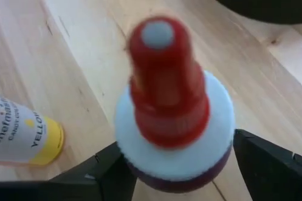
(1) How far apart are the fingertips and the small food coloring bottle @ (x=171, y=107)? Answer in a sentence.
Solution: The straight-line distance between the gripper tips and the small food coloring bottle @ (x=171, y=107) is 6.0 cm.
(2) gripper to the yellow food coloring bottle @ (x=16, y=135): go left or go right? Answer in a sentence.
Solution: In this image, the yellow food coloring bottle @ (x=16, y=135) sits on the gripper's left.
